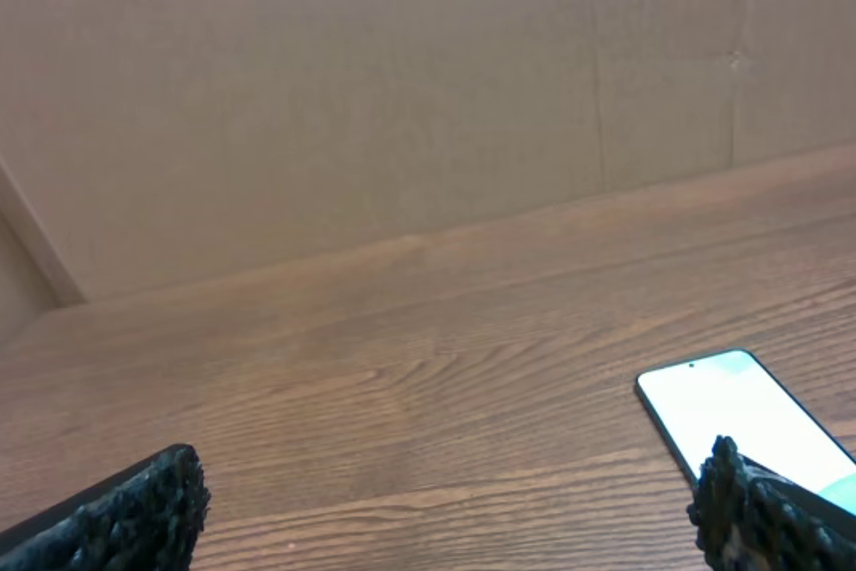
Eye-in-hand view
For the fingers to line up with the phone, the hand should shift 151 millimetres right.
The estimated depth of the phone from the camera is 310 millimetres.
